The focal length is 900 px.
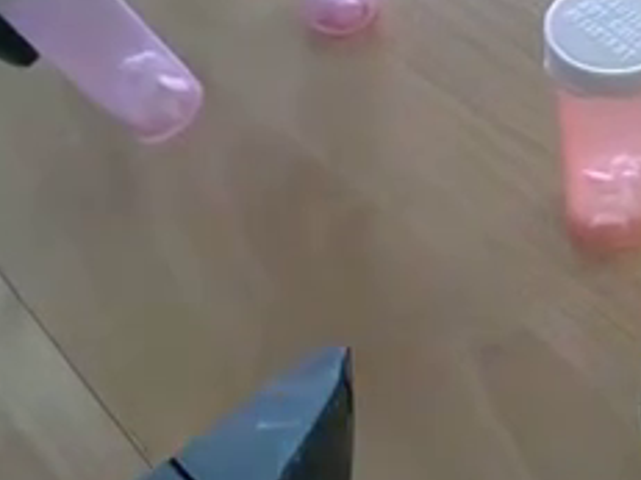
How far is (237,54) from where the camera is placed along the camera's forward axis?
0.275 m

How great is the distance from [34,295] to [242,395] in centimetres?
6.8

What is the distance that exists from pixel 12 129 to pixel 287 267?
10.8 cm

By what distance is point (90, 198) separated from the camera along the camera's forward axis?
0.845 ft

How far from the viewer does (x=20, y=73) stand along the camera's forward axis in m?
0.295

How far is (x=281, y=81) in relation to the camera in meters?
0.264

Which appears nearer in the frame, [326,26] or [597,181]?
[597,181]

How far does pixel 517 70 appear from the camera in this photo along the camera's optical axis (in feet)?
0.799

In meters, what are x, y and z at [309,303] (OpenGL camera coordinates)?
(-0.002, -0.015, -0.220)

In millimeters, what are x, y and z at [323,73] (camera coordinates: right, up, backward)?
(2, 48, -262)

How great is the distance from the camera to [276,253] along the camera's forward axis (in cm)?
23.0

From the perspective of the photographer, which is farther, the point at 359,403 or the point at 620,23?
the point at 359,403

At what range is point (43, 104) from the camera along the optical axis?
0.284 m

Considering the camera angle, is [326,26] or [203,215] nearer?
[203,215]

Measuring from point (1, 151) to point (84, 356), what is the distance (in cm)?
8.2

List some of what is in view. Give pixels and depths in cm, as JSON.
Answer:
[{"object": "pink bottle", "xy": [92, 37], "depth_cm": 21.9}]

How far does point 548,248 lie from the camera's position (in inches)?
8.27

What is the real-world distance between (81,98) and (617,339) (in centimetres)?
17.5
